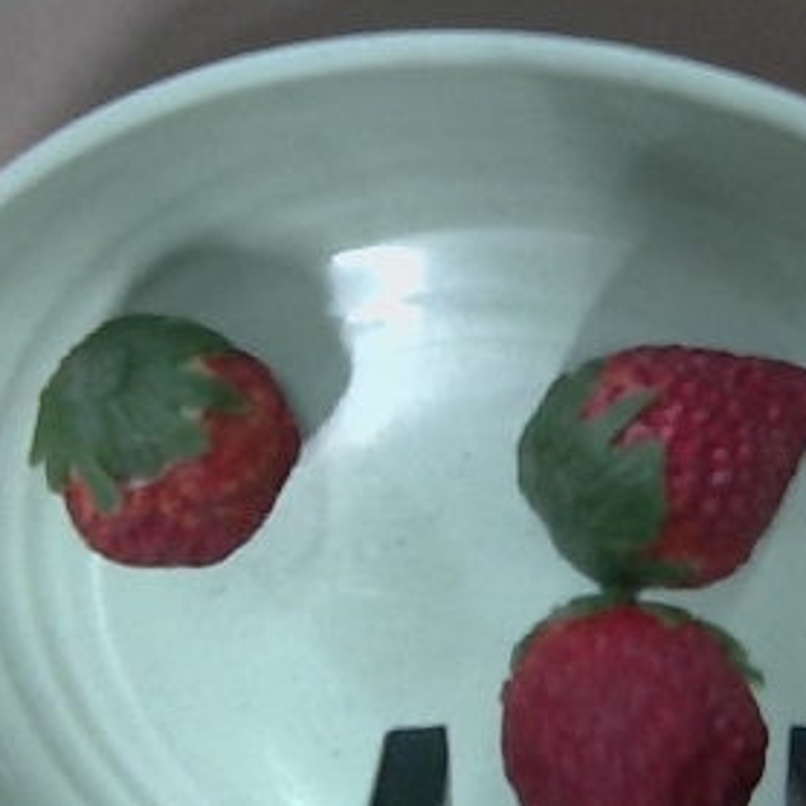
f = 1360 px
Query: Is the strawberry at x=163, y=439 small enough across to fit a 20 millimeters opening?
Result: no
